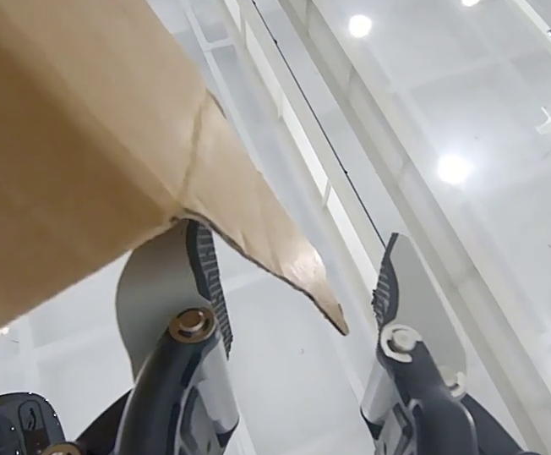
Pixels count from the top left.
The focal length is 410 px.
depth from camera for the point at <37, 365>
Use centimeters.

401

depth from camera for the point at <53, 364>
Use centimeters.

403

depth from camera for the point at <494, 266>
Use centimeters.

365

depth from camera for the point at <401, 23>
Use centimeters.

464

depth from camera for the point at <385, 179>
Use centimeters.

447

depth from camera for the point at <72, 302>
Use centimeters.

428

